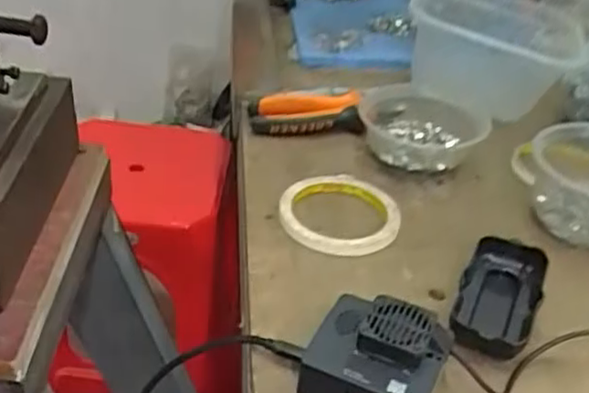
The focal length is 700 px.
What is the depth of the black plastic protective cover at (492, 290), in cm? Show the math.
Endpoints: (518, 242), (481, 353)
Real size: about 8.2 cm
Size in pixels = sqrt((518 - 481)^2 + (353 - 242)^2) = 117 px
Depth = focal length * real size / size in pixels = 700 * 8.2 / 117 = 49.1 cm
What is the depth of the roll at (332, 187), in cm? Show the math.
Endpoints: (279, 215), (401, 215)
Real size: about 10.0 cm
Size in pixels = 401 - 279 = 122 px
Depth = focal length * real size / size in pixels = 700 * 10.0 / 122 = 57.4 cm
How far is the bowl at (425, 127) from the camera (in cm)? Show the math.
Endpoints: (362, 94), (477, 145)
Real size: about 11.7 cm
Size in pixels = sqrt((477 - 362)^2 + (145 - 94)^2) = 126 px
Depth = focal length * real size / size in pixels = 700 * 11.7 / 126 = 65.0 cm
